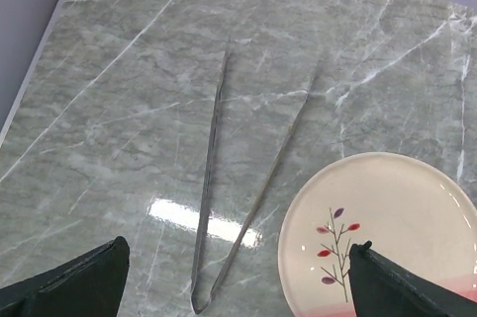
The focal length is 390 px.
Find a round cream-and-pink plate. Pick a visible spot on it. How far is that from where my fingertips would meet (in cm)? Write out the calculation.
Where the fingertips would meet: at (237, 251), depth ≈ 14.9 cm
Round cream-and-pink plate: at (389, 199), depth ≈ 39.0 cm
Forward = object depth - fingertip depth = 39.0 - 14.9 = 24.1 cm
Right of the fingertips ≈ 14.3 cm
Down from the fingertips ≈ -2.3 cm
Total distance = sqrt(forward^2 + right^2 + down^2) = sqrt(24.1^2 + 14.3^2 + (-2.3)^2) = 28.1 cm
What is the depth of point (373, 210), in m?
0.388
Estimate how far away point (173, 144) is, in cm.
40.0
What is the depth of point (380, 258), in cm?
12.4
